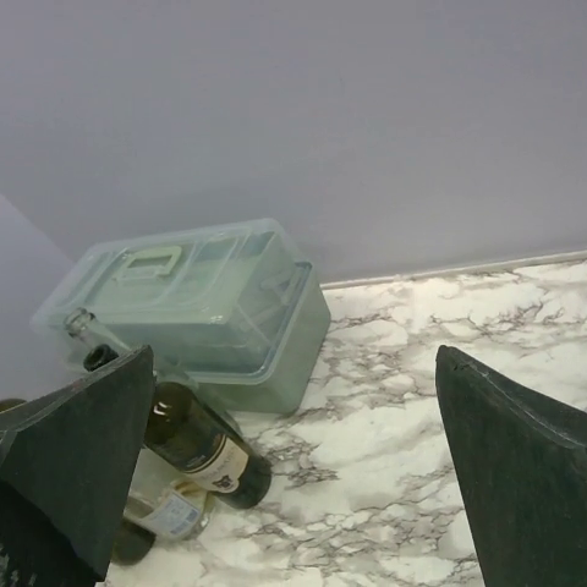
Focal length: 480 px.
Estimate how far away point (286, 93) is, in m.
0.60
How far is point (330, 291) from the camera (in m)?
0.82
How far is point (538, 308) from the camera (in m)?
0.63
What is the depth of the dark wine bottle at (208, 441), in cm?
50.3
